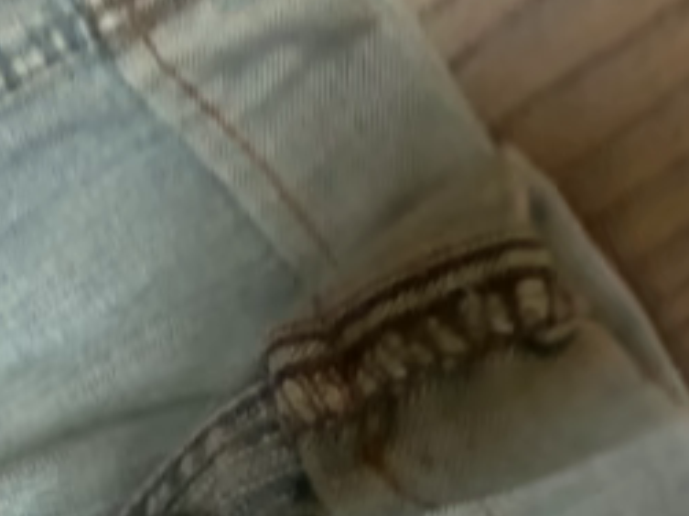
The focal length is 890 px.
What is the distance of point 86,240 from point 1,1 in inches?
1.57

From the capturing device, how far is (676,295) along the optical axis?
133 mm

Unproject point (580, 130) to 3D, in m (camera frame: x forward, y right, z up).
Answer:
(0.130, 0.033, 0.018)

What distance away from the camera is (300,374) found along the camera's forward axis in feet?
0.421

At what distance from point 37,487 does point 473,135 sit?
0.090 metres

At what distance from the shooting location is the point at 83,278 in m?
0.139

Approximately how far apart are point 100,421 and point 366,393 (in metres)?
0.047

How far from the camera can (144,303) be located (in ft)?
0.454

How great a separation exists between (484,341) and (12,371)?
0.077 meters

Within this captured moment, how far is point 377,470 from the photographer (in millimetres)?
125

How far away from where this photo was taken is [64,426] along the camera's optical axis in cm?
14.3

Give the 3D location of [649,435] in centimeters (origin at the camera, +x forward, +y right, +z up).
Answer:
(12.3, 4.0, -2.3)

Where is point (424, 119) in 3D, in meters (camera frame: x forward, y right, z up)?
(0.128, 0.011, 0.020)

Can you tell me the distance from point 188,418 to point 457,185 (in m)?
0.055

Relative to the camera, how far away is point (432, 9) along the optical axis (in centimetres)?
13.0

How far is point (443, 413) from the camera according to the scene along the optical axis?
0.400 ft

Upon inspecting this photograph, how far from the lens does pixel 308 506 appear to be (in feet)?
0.432
